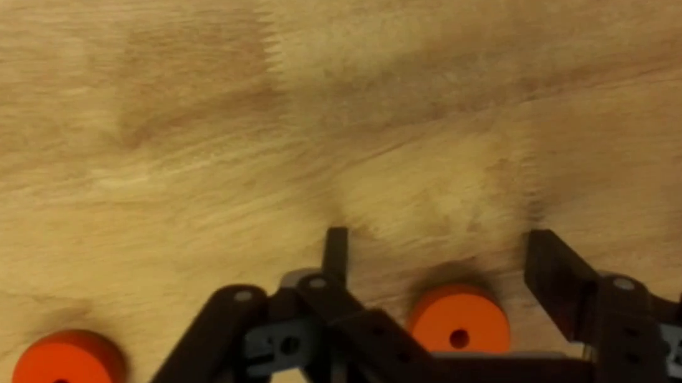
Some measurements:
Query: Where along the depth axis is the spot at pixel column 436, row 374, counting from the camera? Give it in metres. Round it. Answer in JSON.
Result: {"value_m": 0.08}
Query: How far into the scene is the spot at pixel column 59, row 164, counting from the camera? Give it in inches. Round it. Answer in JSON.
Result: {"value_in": 6}
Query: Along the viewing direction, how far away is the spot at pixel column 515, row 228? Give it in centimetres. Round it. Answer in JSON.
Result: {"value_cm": 17}
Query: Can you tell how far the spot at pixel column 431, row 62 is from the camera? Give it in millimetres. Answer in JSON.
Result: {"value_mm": 156}
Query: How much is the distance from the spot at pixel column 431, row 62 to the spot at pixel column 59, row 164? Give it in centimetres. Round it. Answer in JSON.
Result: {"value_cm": 13}
